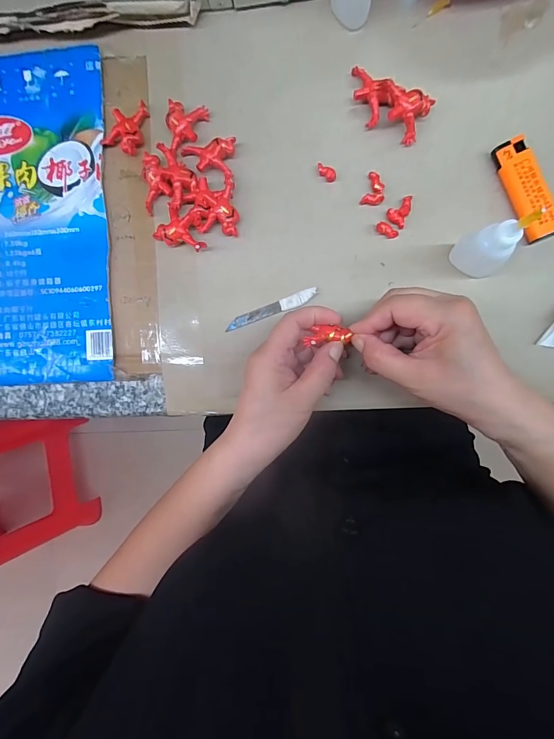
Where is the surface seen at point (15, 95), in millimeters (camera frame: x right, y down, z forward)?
(-233, -244, 315)

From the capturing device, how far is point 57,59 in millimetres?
310

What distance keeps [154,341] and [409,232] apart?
23.6cm

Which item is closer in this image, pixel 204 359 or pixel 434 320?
pixel 434 320

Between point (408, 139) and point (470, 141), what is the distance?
52mm

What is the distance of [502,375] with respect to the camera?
0.226 meters

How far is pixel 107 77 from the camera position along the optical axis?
1.019 feet

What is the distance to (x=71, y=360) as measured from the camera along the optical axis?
31.2 cm

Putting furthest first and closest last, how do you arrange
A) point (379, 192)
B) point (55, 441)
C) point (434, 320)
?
point (55, 441) > point (379, 192) > point (434, 320)

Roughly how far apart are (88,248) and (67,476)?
0.946 m

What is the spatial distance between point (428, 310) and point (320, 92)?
0.221 m

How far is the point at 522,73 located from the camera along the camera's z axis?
28.5 cm

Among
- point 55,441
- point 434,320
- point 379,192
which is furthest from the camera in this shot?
point 55,441

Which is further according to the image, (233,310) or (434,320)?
(233,310)

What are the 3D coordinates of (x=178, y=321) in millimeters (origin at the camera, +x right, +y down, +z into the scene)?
(-87, -42, 309)

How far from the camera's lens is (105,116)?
0.310m

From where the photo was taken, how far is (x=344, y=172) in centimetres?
29.6

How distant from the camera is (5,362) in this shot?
12.49 inches

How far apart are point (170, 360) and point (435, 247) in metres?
0.242

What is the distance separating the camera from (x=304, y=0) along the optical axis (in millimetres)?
296

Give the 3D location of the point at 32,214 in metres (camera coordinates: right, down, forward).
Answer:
(-0.219, -0.139, 0.316)

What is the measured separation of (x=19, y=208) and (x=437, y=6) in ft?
1.289
